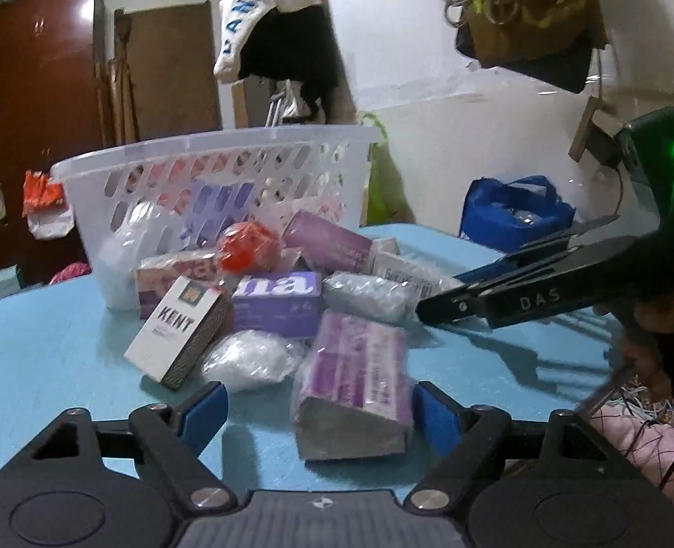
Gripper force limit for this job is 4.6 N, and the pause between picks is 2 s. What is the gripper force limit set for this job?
The gripper force limit is 4.6 N.
Say whether the white slotted basket at (218, 178) is located less than 400 mm from the camera that shot this. (yes/no)
Yes
The purple wrapped pack at (354, 383) vs the blue worktop at (34, 373): is the first one nearer the camera? (yes/no)
Yes
What distance separates the blue worktop at (34, 373) from the purple wrapped pack at (354, 383)?
Approx. 215 mm
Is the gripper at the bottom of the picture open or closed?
The gripper is open, with its two jaws spread apart.
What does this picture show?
A gripper faces a blue table holding small boxes and wrapped packs in front of a white slotted basket, with a second black gripper reaching in from the right.
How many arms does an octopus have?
An octopus has eight arms.
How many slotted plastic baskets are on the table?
Just one.
